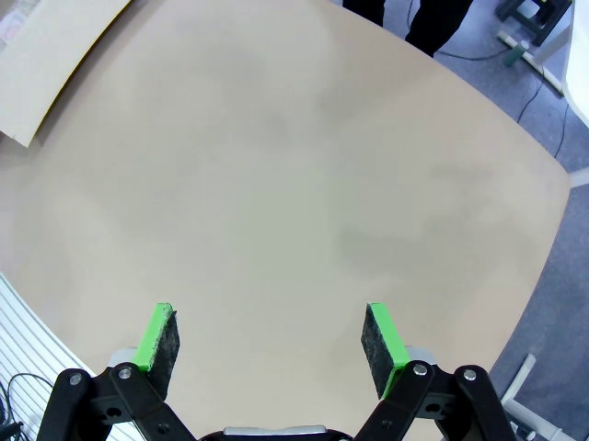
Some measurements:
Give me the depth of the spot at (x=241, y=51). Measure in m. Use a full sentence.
From the lens, the spot at (x=241, y=51) is about 0.382 m away.

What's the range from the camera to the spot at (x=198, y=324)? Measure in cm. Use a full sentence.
The camera is separated from the spot at (x=198, y=324) by 35.9 cm.

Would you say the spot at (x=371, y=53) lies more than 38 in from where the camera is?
Nope.

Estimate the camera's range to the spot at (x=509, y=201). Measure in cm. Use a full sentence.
From the viewpoint of this photo, the spot at (x=509, y=201) is 37.2 cm away.

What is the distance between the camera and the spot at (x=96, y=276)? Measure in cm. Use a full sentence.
The distance between the lens and the spot at (x=96, y=276) is 36.3 cm.

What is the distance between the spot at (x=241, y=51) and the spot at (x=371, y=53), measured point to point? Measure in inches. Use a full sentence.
The 3D distance between the spot at (x=241, y=51) and the spot at (x=371, y=53) comes to 6.6 in.

